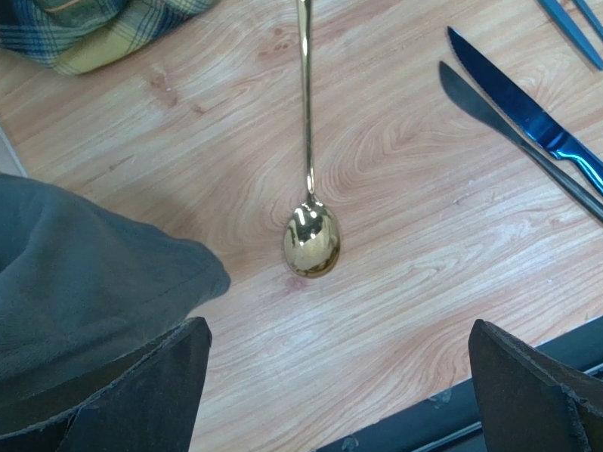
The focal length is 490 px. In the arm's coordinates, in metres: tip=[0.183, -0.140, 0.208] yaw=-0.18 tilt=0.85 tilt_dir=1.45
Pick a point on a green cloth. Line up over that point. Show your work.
Green cloth: at (22, 289)
Where the gripper would land: (358, 291)
Offset right in the image ≈ -0.101 m
Offset up in the image ≈ 0.011 m
Image right, in the arm's axes = (cos(yaw), sin(yaw)) = (cos(-0.18), sin(-0.18)) = (0.984, -0.179)
Image up, in the arm's axes = (-sin(yaw), cos(yaw)) = (0.179, 0.984)
Move = offset right · image right + offset up · image up = -0.101 · (0.984, -0.179) + 0.011 · (0.179, 0.984) = (-0.097, 0.029) m
New position = tip + move = (0.183, -0.140) + (-0.097, 0.029) = (0.086, -0.111) m
Distance to move = √((-0.097)² + 0.029²) = 0.101 m
Lined up already (within 0.02 m)? 0.101 ≥ 0.02, so no
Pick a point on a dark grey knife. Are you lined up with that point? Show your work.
Dark grey knife: at (545, 161)
Where the gripper would land: (358, 291)
Offset right in the image ≈ 0.128 m
Offset up in the image ≈ 0.091 m
Image right, in the arm's axes = (cos(yaw), sin(yaw)) = (cos(-0.18), sin(-0.18)) = (0.984, -0.179)
Image up, in the arm's axes = (-sin(yaw), cos(yaw)) = (0.179, 0.984)
Move = offset right · image right + offset up · image up = 0.128 · (0.984, -0.179) + 0.091 · (0.179, 0.984) = (0.142, 0.067) m
New position = tip + move = (0.183, -0.140) + (0.142, 0.067) = (0.325, -0.073) m
Distance to move = √(0.142² + 0.067²) = 0.157 m
Lined up (within 0.02 m)? 0.157 ≥ 0.02, so no
